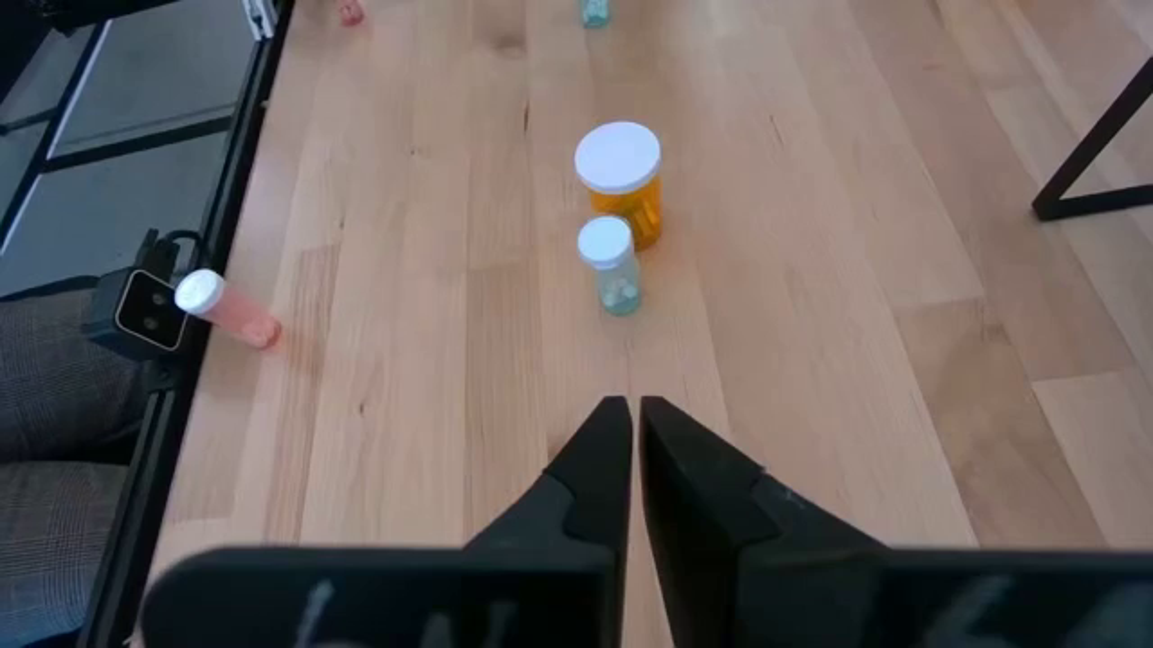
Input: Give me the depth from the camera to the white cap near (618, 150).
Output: 30.6 centimeters
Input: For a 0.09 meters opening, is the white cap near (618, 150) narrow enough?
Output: yes
